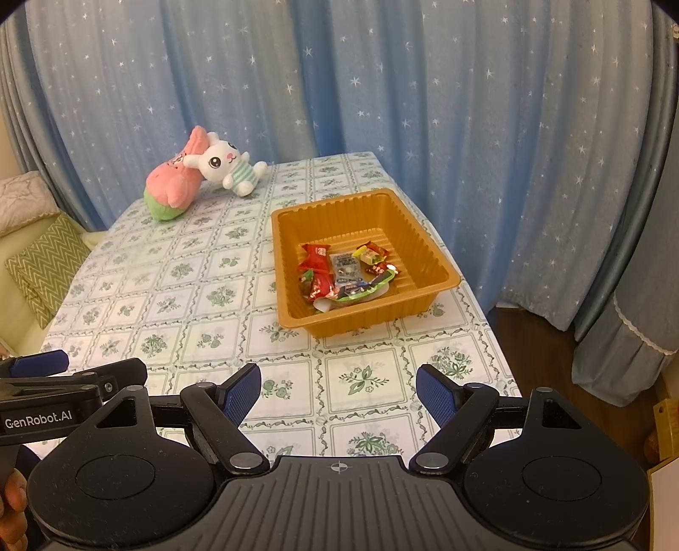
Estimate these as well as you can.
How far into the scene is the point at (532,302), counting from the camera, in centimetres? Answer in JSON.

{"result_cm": 122.1}

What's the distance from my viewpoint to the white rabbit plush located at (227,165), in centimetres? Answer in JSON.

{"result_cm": 66.1}

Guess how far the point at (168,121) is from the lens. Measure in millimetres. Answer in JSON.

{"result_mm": 870}

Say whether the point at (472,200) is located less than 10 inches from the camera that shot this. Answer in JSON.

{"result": false}

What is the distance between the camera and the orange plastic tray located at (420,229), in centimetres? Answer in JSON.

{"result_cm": 42.6}

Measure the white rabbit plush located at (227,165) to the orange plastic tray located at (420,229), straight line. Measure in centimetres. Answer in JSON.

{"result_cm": 48.3}

